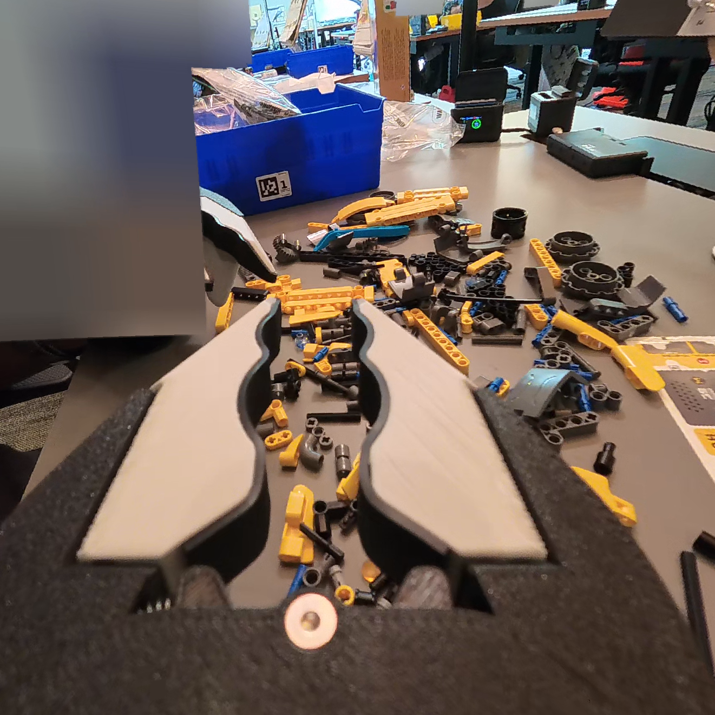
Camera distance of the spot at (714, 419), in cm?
23.4
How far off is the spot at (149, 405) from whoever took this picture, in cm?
8.7
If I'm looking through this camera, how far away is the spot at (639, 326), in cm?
28.7
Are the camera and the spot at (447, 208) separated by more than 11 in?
Yes.
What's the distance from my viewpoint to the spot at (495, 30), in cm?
283.1
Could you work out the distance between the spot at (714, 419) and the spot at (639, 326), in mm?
73
